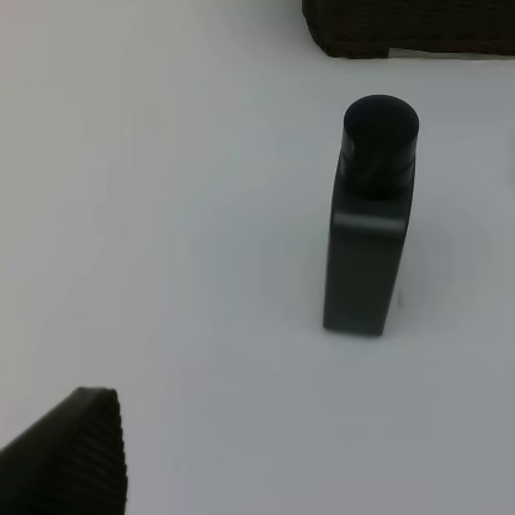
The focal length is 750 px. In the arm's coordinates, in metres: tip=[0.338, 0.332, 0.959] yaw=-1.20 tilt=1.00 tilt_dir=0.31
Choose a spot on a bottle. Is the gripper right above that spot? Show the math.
Bottle: at (366, 226)
Where the gripper would land: below the image
Error right in the image ≈ 0.027 m
Error up in the image ≈ 0.133 m
Image right, in the arm's axes = (cos(yaw), sin(yaw)) = (cos(-1.20), sin(-1.20)) = (0.362, -0.932)
Image up, in the arm's axes = (-sin(yaw), cos(yaw)) = (0.932, 0.362)
Move = error right × image right + error up × image up = 0.027 × (0.362, -0.932) + 0.133 × (0.932, 0.362) = (0.134, 0.023) m
Target = tip + move = (0.338, 0.332) + (0.134, 0.023) = (0.472, 0.355) m
Distance to move = √(0.134² + 0.023²) = 0.136 m
Lined up (within 0.02 m)? 0.136 ≥ 0.02, so no
